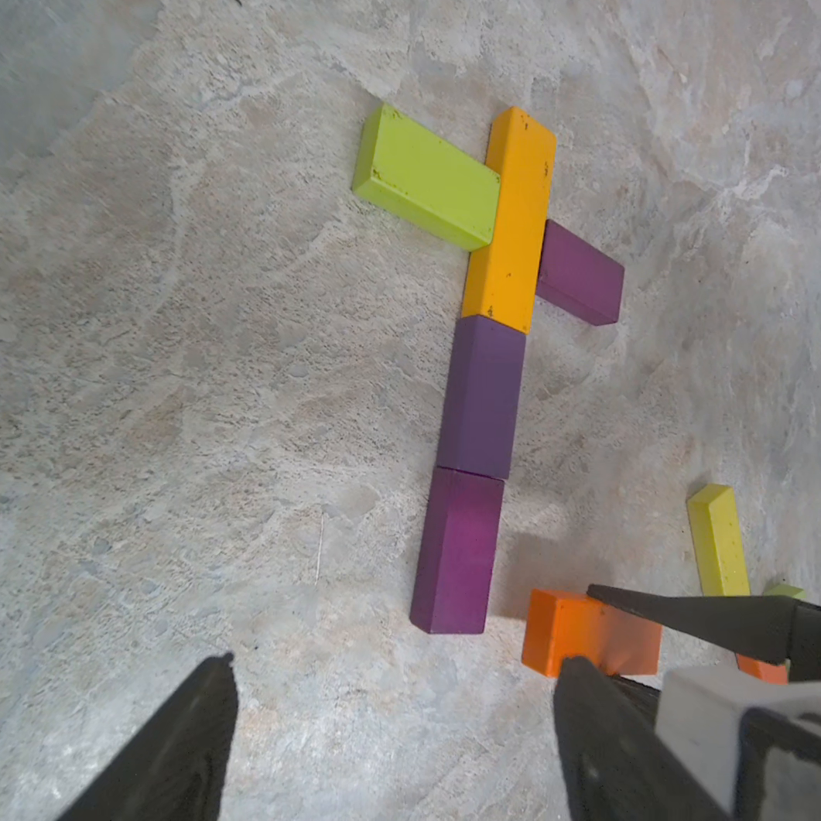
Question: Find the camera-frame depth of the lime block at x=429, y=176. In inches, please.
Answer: 7.8 in or so.

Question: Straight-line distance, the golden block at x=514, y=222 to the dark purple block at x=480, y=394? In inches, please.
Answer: The distance is about 2.8 in.

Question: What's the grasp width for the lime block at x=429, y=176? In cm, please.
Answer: 3.4 cm wide.

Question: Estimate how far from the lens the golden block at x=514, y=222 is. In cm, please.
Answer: I'd estimate 22.2 cm.

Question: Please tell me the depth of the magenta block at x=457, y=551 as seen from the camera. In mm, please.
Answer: 201 mm from the camera.

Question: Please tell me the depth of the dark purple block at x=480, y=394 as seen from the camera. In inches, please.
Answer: The camera is 8.3 in from the dark purple block at x=480, y=394.

